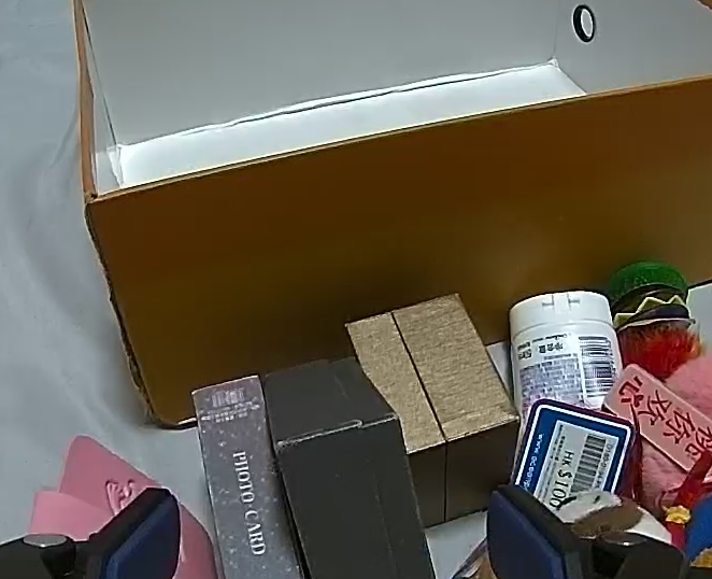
Which of the matt black carton at pixel (357,494) and the blue-and-white barcode tag at pixel (574,451) is the camera farther from? blue-and-white barcode tag
How much distance lies between pixel (232,133) and the pink tag at pixel (680,419), point to point? I need it in mm. 313
How far from the camera would you say the pink tag at pixel (680,419) is? I need it in mm. 269
Is pixel (543,183) less than 100mm from the camera? Answer yes or no. no
Please tell me the depth of the white bottle at pixel (561,349) as seen from the camera. I need it in mm. 311
